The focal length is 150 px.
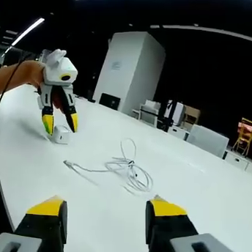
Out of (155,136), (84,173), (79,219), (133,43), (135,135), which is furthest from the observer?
(133,43)

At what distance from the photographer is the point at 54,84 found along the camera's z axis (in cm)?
35.8

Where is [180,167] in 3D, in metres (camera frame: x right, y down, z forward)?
(0.188, 0.139, 0.491)

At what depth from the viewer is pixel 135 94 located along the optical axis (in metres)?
3.21

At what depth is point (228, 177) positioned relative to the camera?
0.57 metres

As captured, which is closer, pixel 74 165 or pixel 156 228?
pixel 156 228

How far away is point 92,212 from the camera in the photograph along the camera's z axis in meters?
0.17

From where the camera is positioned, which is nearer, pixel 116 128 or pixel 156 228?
pixel 156 228

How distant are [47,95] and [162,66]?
12.209 feet

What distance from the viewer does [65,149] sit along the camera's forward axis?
12.97 inches

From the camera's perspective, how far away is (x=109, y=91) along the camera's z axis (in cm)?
321.4

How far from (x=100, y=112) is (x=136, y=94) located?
2254mm

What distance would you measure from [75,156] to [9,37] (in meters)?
5.92

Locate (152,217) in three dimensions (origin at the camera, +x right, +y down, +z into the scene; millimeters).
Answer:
(18, 57, 84)

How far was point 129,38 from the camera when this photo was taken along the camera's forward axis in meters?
3.01

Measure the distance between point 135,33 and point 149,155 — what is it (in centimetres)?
321.6

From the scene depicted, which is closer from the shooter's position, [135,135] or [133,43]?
[135,135]

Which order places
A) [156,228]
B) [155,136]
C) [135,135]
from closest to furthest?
1. [156,228]
2. [135,135]
3. [155,136]

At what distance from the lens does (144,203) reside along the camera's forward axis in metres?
0.23

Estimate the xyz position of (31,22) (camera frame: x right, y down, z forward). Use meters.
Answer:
(-2.583, -3.036, 3.092)

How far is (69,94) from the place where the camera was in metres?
0.40

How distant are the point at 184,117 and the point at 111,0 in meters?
2.67

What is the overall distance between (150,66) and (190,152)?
9.368ft
